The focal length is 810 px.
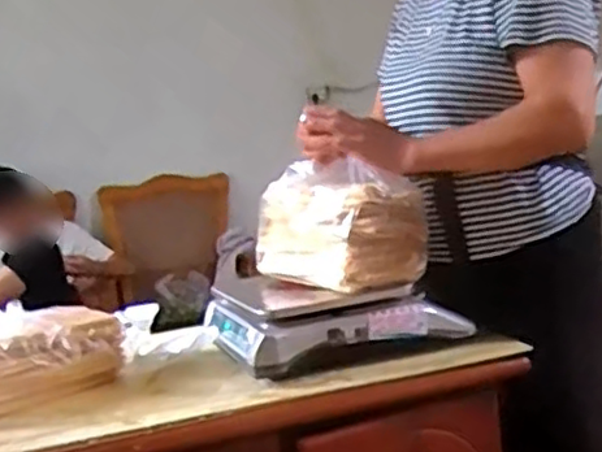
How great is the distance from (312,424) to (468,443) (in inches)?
9.22

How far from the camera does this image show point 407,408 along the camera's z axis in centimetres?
111.9

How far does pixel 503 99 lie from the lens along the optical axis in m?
1.17

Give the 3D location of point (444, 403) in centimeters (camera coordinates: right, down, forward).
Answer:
(19.9, 24.7, 112.6)

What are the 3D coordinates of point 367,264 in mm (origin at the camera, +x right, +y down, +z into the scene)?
(94, 54, 1143)

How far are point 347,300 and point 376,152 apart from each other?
0.780 ft

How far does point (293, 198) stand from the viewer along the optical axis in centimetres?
123.7

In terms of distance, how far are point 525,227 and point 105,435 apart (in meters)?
0.66

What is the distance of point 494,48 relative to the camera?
1167 millimetres

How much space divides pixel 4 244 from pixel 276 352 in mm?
1597

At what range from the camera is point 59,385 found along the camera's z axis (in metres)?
1.18

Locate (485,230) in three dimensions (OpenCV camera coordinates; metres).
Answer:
(0.274, 0.007, 1.197)

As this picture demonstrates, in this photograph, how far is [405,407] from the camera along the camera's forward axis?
1.12m

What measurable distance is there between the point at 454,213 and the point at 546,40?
29.8 centimetres

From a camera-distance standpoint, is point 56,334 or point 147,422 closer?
point 147,422

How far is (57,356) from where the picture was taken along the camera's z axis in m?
1.18

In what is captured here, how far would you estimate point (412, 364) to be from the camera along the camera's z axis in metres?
1.13

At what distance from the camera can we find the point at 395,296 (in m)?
1.17

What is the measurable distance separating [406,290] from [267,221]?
26.1 centimetres

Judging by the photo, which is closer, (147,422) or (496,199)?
(147,422)
